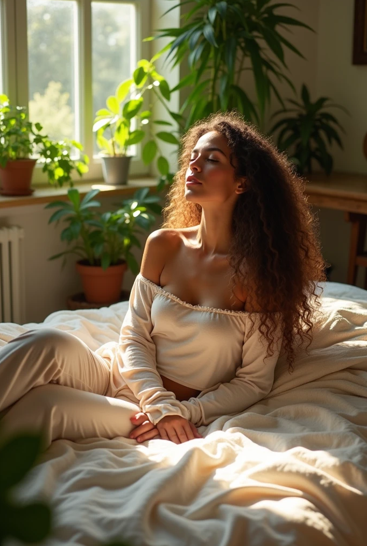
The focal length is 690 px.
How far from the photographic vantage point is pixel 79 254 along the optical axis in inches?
124

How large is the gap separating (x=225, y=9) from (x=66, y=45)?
2.65 ft

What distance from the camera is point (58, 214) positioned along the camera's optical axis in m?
2.95

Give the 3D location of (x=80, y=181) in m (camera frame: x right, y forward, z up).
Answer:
(-0.51, 3.44, 0.46)

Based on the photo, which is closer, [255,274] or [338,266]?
[255,274]

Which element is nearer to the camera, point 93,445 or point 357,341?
point 93,445

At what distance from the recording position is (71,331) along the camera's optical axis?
6.90 feet

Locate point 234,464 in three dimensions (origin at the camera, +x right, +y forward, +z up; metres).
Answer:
(0.11, 1.46, -0.40)

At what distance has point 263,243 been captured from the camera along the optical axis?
179 cm

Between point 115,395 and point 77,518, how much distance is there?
602 millimetres

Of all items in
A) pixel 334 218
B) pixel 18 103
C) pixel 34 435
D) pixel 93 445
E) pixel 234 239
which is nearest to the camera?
pixel 34 435

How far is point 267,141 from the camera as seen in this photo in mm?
1935

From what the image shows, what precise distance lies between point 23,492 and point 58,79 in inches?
92.8

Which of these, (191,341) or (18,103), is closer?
(191,341)

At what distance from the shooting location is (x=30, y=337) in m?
1.58

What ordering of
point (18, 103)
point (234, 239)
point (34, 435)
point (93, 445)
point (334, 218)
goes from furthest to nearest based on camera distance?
point (334, 218) > point (18, 103) > point (234, 239) > point (93, 445) > point (34, 435)

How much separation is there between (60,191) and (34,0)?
0.84 meters

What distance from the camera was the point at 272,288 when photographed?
1752mm

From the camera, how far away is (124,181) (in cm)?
343

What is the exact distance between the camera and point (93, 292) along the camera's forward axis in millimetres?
3107

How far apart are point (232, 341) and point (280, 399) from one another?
7.9 inches

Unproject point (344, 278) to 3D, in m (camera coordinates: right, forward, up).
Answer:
(0.92, 3.96, -0.03)

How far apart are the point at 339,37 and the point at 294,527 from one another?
10.2 feet
